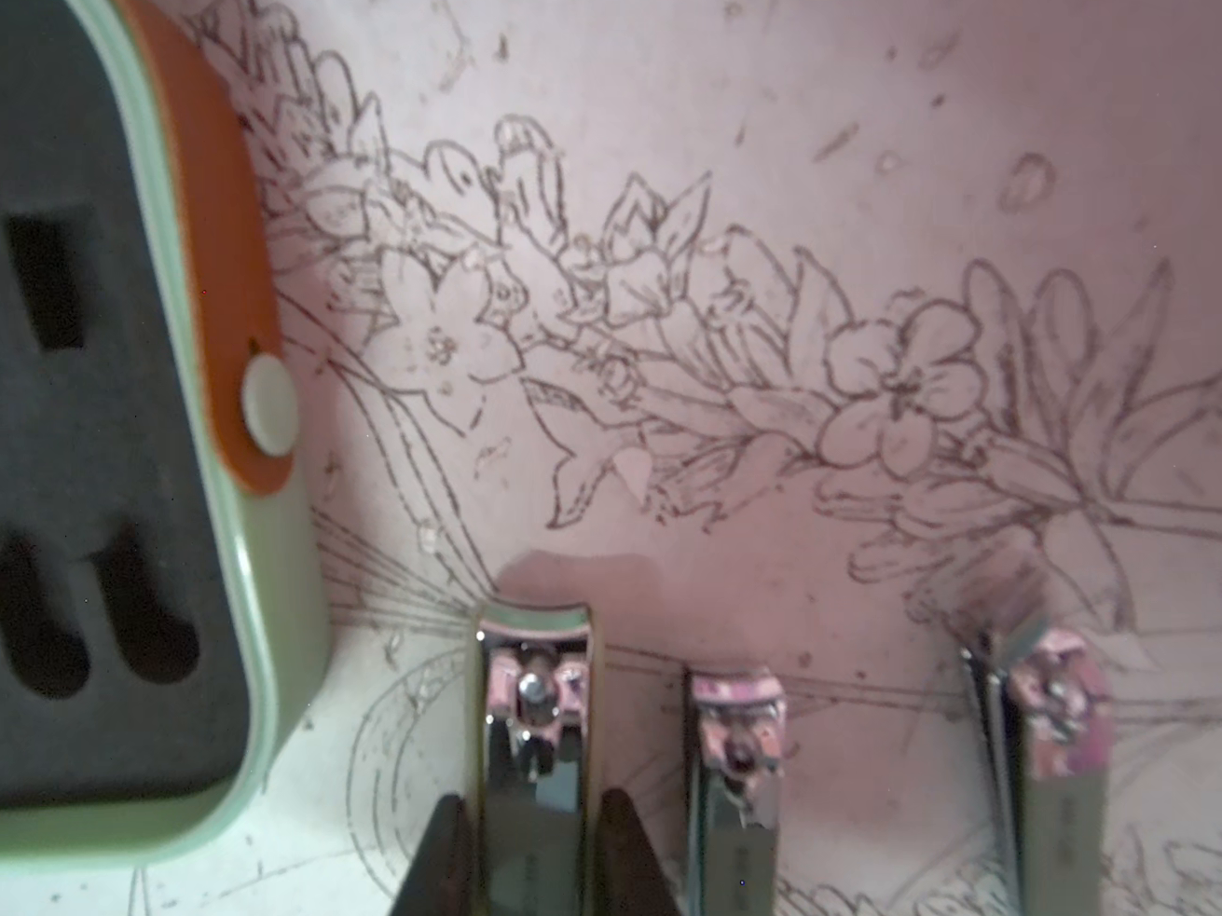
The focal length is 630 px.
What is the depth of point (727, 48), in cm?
7.6
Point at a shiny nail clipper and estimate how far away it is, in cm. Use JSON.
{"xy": [734, 701], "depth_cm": 8.4}
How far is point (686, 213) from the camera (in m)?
0.080
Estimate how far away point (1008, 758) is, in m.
0.087
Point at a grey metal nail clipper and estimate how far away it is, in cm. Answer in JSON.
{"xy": [1039, 689], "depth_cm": 7.9}
